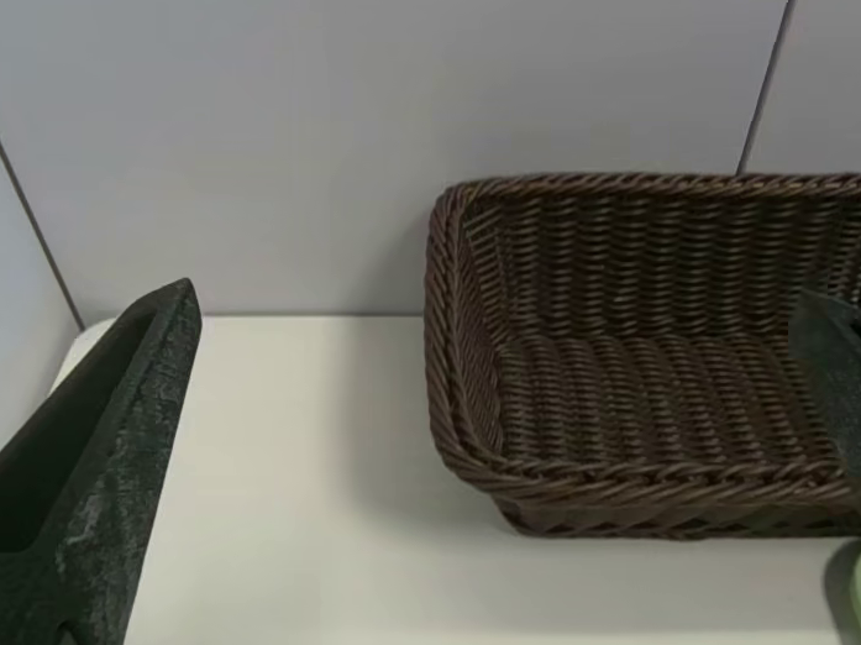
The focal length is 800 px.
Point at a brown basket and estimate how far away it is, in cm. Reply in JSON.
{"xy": [626, 419], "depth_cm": 43.2}
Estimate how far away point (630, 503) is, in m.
0.30
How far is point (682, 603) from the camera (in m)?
0.37
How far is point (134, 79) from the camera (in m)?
0.40
